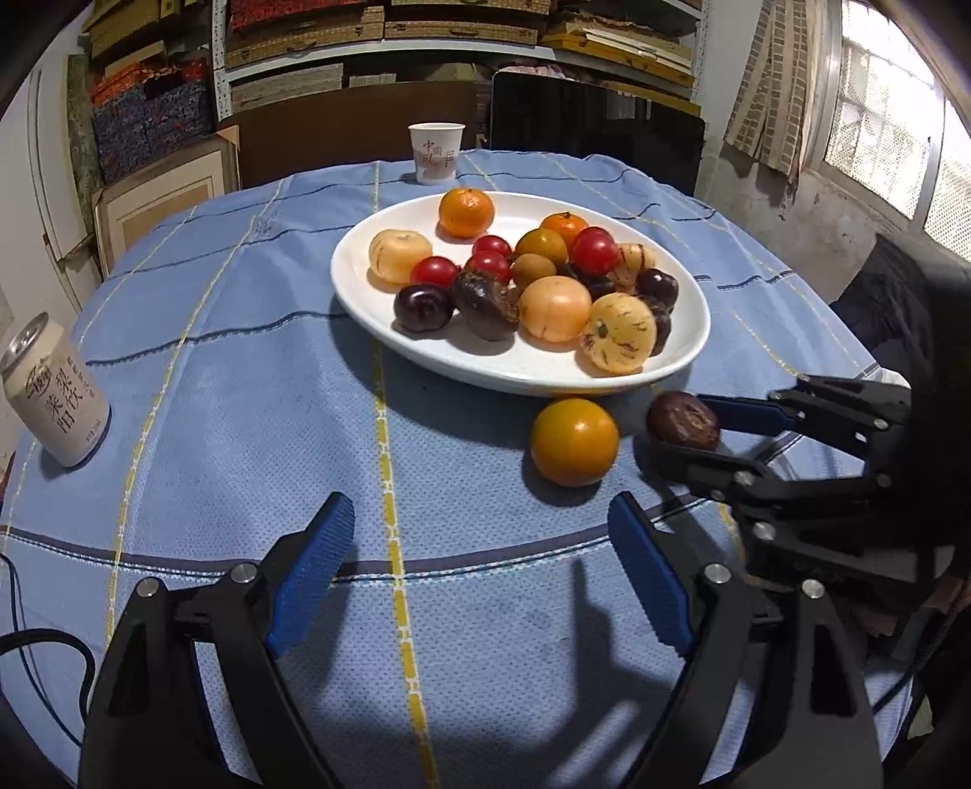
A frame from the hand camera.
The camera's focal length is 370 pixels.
Compare the true physical dimensions of the orange at x=575, y=439 and the paper cup. Which is smaller?
Answer: the orange
is the pale yellow fruit at x=395, y=250 left or right of the orange at x=575, y=439 in this picture?
Answer: left
Destination is the orange at x=575, y=439. Moving the paper cup there: closer to the camera or farther from the camera?
Answer: closer
Assuming the paper cup stays put, should the white plate at x=473, y=368 be carried down or up in the picture to reach it?
Answer: up
Which is it in the photo: is the pale yellow fruit at x=395, y=250 up or down from the orange at x=575, y=439?
Answer: up
